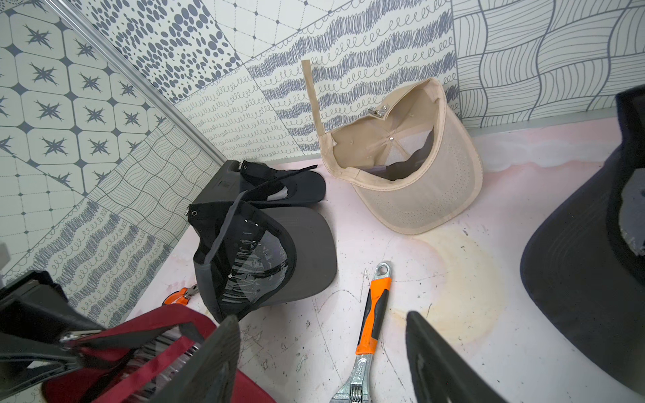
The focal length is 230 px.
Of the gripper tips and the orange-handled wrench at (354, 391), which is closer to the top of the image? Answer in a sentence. The gripper tips are closer to the top edge than the orange-handled wrench at (354, 391).
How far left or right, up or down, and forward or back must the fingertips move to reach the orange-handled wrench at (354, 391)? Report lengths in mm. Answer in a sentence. Relative to the jaws and in their own frame, the orange-handled wrench at (354, 391) is 41 mm to the right, 229 mm down and 84 mm forward.
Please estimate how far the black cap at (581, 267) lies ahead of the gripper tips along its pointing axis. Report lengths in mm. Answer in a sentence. In the pointing direction, the distance still to close between the jaws and the black cap at (581, 267) is 104 mm.
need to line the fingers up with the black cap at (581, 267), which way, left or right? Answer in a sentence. Relative to the gripper, the black cap at (581, 267) is on the right.
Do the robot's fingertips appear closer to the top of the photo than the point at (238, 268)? No.
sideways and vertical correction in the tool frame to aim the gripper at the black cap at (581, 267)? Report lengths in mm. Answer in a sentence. To line the gripper up with the black cap at (581, 267) in its own frame, it should move 249 mm to the right and 65 mm down.
